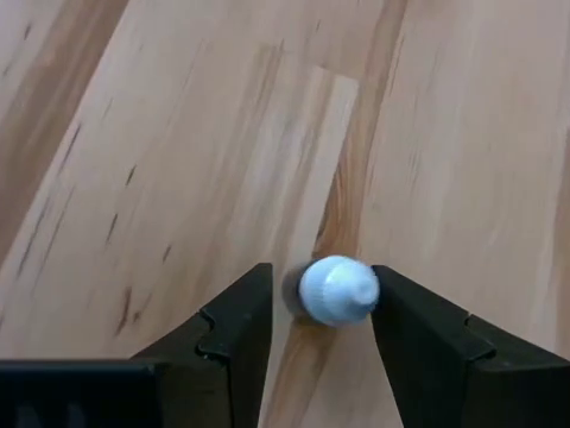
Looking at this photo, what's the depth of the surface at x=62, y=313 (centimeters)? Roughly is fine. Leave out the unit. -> 12
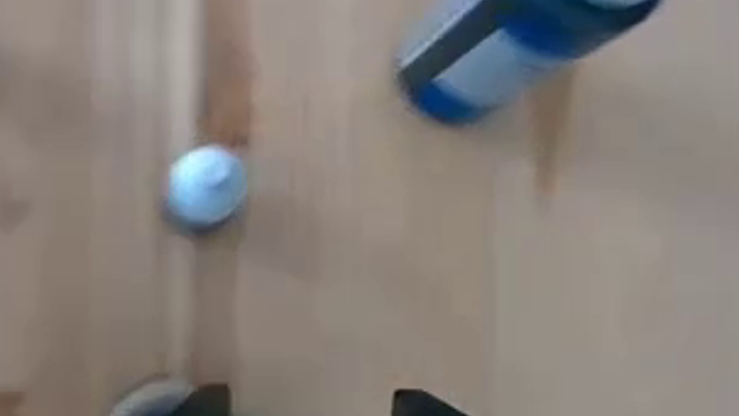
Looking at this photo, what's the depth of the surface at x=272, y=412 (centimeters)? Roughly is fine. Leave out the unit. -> 22
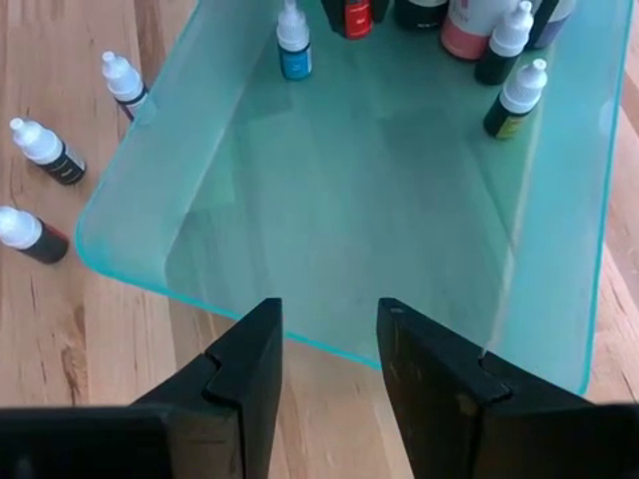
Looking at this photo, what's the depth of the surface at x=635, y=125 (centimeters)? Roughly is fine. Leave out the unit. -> 25
